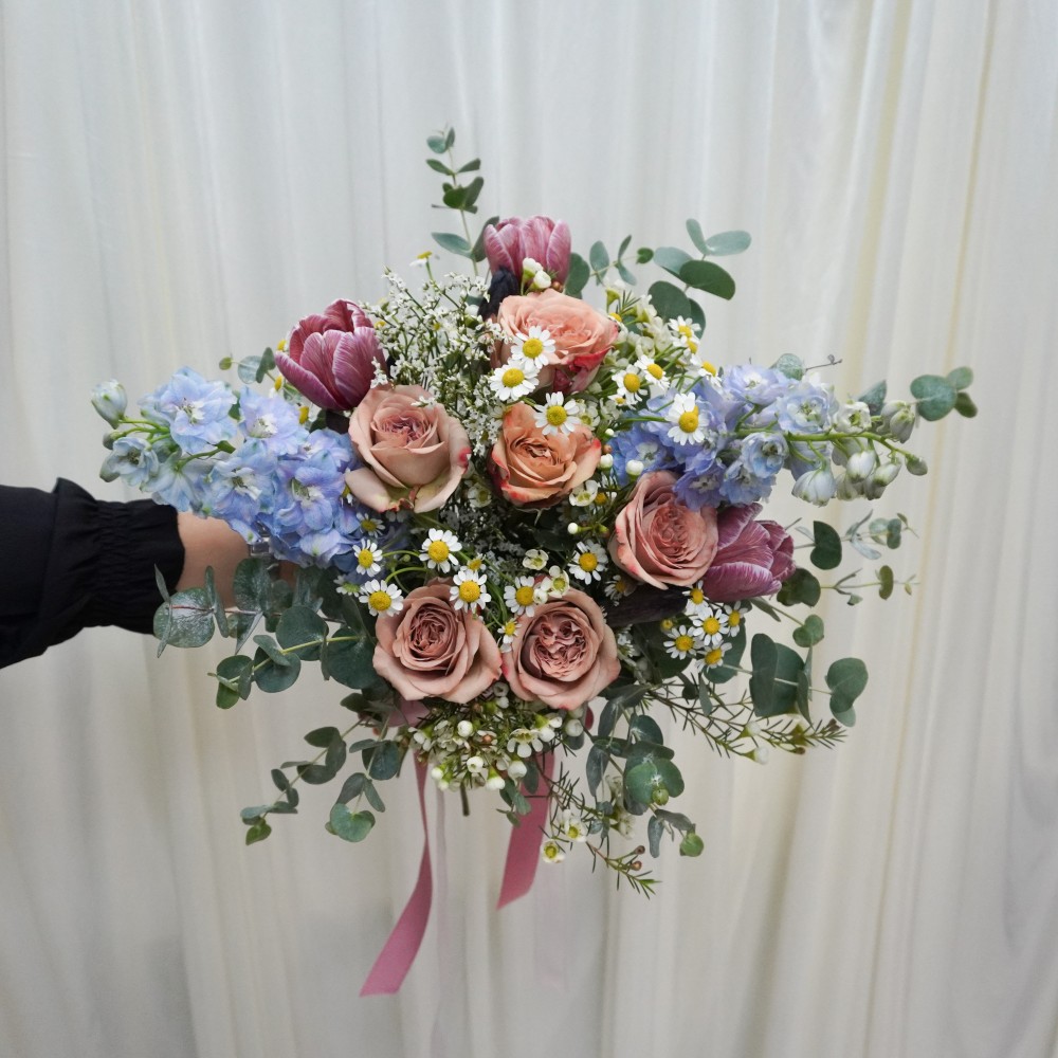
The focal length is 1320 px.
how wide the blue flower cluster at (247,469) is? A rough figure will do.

6cm

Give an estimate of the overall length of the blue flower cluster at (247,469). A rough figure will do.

12cm

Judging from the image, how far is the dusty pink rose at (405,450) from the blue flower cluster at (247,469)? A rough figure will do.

7cm

